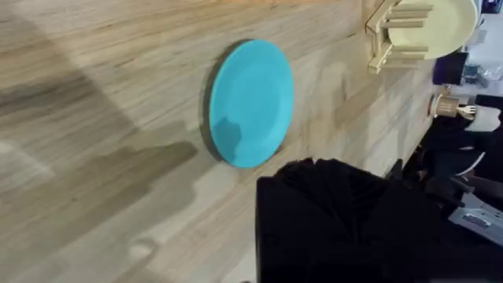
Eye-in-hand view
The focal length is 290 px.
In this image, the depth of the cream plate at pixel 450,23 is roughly 422 mm.
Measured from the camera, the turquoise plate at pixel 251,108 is 261 mm away.
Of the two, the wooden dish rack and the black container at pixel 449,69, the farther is the black container.
